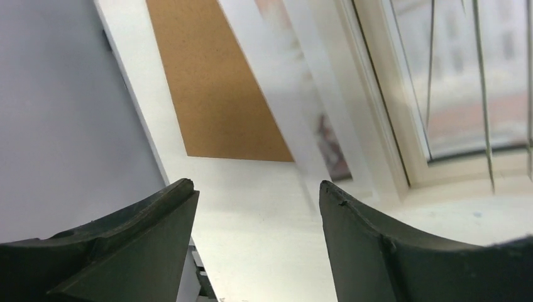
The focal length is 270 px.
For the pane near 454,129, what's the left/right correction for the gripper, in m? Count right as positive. +0.100
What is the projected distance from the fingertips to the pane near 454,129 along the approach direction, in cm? 1.5
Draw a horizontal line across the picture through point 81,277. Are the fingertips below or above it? above
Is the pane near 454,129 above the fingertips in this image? yes
